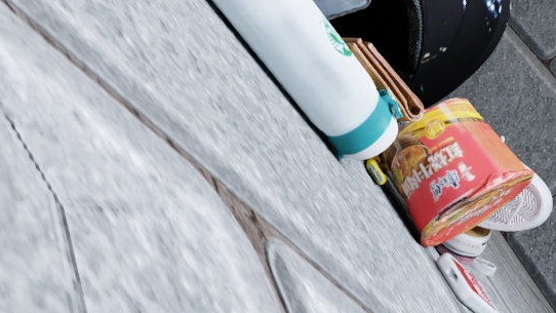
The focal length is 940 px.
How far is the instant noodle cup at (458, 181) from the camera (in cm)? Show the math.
Endpoints: (422, 245), (528, 166)
Actual size ≈ 13.8 cm
Apparent size = √((528 − 422)² + (245 − 166)²) = 132 px
Distance from the camera = focal length × actual size ÷ apparent size = 940 × 13.8 ÷ 132 = 98.3 cm
